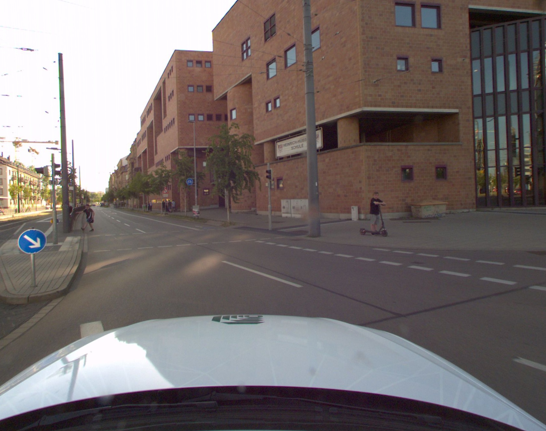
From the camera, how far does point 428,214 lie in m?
18.7

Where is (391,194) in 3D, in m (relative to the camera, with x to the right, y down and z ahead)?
(6.83, -1.31, 19.53)

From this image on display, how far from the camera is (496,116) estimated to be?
70.1ft

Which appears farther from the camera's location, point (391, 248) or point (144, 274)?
point (391, 248)

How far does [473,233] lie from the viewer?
13.0 metres

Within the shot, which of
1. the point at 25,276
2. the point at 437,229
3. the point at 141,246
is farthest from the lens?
the point at 437,229

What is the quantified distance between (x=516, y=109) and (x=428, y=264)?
19.1 meters

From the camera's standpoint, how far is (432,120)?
22.4 m

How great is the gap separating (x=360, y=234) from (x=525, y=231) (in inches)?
230

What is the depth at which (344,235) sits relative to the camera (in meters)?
13.7

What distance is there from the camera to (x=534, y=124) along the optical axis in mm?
25390

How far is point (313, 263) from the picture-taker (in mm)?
8147

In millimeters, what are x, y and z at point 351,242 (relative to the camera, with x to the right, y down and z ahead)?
(2773, 954, 11950)

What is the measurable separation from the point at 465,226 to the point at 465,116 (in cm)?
947

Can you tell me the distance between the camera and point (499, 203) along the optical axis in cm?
2176

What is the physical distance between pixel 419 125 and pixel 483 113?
356 cm

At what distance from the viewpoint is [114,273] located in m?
6.97

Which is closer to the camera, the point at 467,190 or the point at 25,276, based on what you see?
the point at 25,276

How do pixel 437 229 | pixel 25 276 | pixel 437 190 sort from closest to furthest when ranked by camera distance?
pixel 25 276
pixel 437 229
pixel 437 190

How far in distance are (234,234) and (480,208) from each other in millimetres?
16298

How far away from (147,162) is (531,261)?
206 ft

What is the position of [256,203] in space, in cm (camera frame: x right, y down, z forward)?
(-170, -114, 2888)

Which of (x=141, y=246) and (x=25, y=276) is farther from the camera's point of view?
(x=141, y=246)
